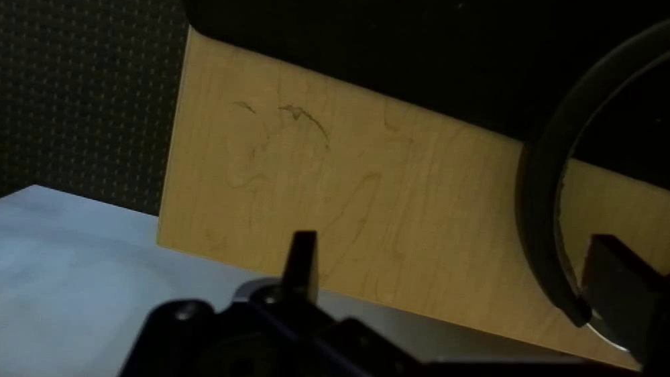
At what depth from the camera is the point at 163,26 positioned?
107.2 centimetres

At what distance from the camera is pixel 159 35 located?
1.079 metres

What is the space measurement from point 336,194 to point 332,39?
3.76 inches

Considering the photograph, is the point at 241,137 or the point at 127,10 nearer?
the point at 241,137

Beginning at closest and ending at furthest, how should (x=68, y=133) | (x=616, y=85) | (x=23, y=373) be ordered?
(x=616, y=85)
(x=23, y=373)
(x=68, y=133)

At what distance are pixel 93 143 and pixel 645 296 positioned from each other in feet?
4.018

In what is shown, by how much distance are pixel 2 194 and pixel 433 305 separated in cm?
123.8

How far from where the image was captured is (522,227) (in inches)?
10.58

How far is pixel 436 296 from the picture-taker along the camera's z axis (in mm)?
332

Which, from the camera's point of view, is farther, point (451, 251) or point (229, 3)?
point (451, 251)

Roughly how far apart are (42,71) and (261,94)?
3.389 ft

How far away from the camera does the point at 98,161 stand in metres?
1.175

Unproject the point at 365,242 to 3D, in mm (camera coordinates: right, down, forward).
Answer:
(21, 36, 325)

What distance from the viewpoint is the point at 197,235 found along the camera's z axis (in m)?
0.337

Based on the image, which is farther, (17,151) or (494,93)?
(17,151)

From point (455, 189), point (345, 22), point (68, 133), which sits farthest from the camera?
point (68, 133)

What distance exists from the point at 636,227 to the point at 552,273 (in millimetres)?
83

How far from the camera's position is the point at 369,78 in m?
0.292

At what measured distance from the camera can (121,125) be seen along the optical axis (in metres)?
1.145

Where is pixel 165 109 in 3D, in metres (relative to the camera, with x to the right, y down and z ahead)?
(-0.375, -0.177, 1.123)

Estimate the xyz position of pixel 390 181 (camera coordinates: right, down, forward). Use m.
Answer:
(0.036, -0.004, 0.311)

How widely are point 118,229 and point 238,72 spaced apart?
887 millimetres

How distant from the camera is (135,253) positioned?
0.999 meters
